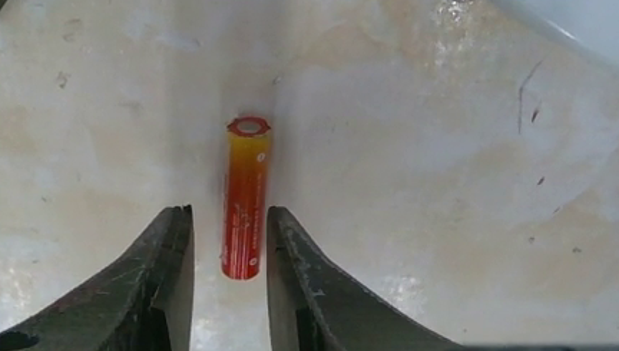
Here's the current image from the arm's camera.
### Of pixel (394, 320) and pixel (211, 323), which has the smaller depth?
pixel (394, 320)

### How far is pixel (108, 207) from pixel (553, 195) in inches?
4.5 inches

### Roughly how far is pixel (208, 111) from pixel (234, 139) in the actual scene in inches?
0.4 inches

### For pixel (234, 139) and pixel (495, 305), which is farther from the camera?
pixel (495, 305)

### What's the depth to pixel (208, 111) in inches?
5.9 inches

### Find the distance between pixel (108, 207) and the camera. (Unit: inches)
6.4 inches

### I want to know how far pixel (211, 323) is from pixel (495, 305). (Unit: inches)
3.2 inches

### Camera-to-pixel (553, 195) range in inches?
6.5 inches

